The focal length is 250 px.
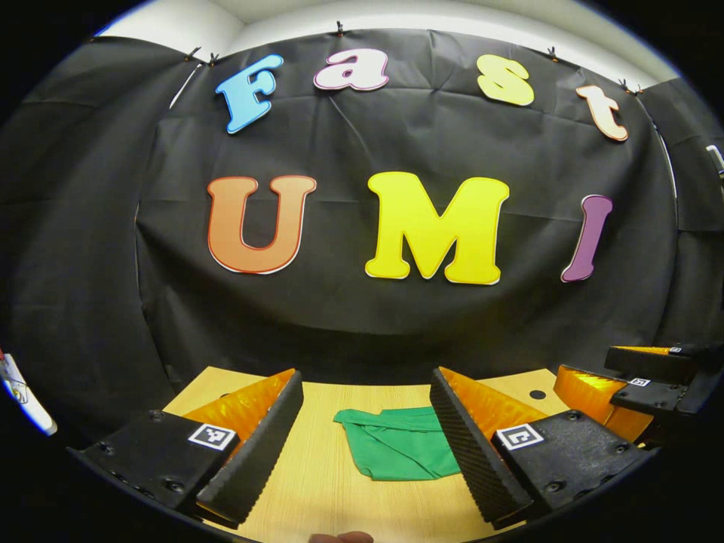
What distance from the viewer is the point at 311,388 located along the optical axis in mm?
500

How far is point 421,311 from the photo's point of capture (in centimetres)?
51.2

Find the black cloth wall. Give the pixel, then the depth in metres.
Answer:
[416, 317], 0.516 metres

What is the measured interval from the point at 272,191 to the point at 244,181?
0.08m

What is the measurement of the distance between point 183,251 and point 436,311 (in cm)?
61.8

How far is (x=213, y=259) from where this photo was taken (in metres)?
0.48

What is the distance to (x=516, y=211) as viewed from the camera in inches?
17.37

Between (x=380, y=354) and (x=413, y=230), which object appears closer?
(x=413, y=230)

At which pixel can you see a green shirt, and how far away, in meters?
(401,448), 0.312 meters

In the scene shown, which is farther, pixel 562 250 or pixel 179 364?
pixel 179 364

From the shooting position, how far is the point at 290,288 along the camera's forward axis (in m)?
0.51

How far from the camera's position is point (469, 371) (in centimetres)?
55.0

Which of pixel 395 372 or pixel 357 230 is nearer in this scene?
pixel 357 230

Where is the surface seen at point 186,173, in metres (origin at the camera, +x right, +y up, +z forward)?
(-0.444, 0.279, 0.435)

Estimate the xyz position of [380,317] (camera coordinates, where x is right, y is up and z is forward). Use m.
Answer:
(0.041, -0.115, 0.520)

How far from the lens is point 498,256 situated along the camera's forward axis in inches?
18.42

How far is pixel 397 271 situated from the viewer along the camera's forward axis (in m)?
0.50

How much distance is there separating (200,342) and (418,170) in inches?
28.78

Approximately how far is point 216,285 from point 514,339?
0.77 m

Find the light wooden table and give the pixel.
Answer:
[325, 482]
